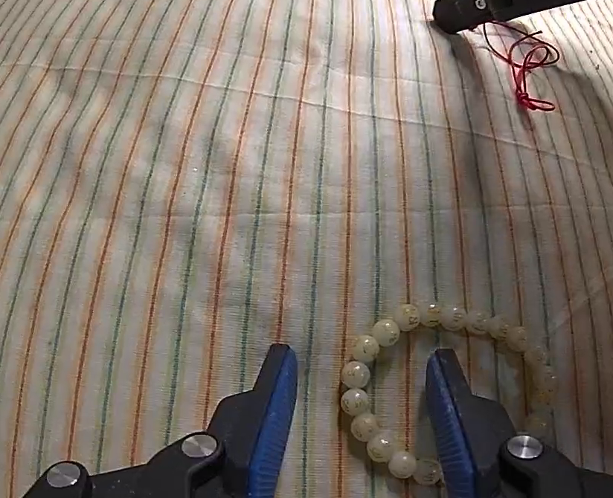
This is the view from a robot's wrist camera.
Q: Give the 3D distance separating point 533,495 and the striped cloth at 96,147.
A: 157 millimetres
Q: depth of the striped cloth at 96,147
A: 145 millimetres
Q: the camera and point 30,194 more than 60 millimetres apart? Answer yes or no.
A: yes
